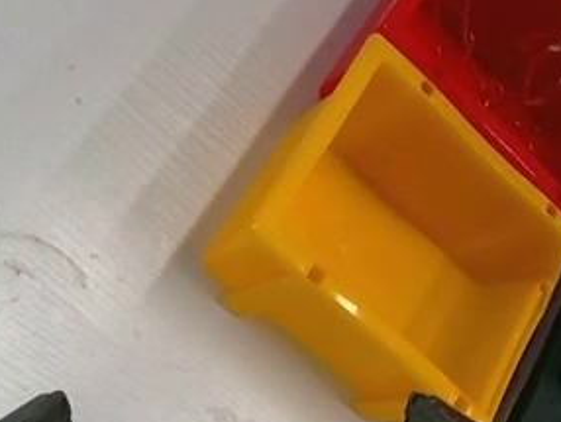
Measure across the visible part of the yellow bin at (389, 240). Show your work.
Real size ≈ 12.7 cm
Opposite edges: (323, 362), (492, 150)
Size in pixels = √((492 - 323)² + (362 - 150)²) = 271 px
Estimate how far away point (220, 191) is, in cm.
38.3
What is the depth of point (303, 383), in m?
0.39
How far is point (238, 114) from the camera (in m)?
0.39
